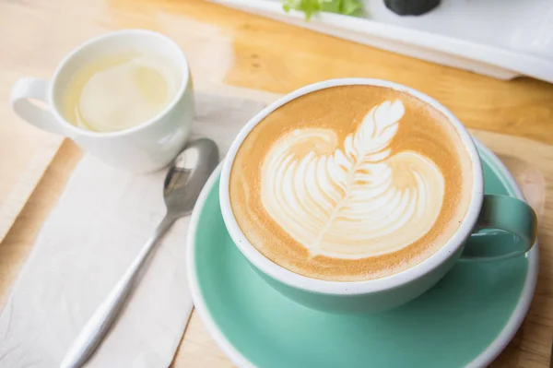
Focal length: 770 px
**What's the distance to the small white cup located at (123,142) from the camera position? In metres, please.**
approximately 0.382m

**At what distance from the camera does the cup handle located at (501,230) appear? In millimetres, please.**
approximately 317mm

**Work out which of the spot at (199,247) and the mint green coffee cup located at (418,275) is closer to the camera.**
the mint green coffee cup located at (418,275)

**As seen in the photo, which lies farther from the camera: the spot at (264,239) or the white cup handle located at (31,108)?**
the white cup handle located at (31,108)

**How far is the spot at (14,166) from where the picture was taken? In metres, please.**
approximately 0.439m

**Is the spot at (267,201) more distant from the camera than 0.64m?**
no

